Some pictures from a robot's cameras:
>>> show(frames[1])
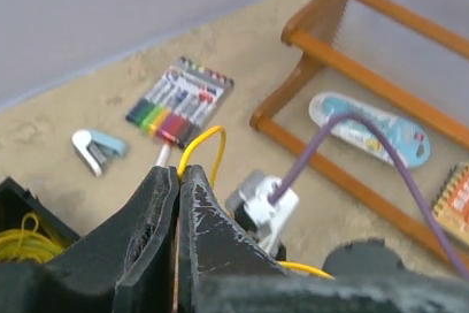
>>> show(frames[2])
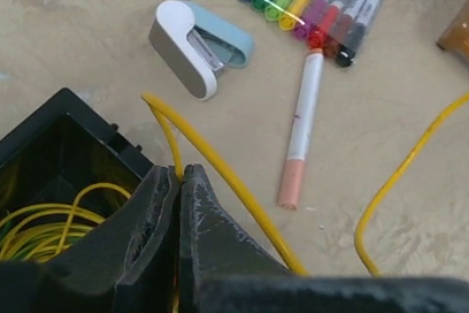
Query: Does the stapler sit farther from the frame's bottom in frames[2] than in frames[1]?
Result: Yes.
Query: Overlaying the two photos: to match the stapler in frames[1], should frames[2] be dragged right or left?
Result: Left.
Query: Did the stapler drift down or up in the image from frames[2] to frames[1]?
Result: Down.
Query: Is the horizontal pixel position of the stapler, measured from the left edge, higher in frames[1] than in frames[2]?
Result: No.
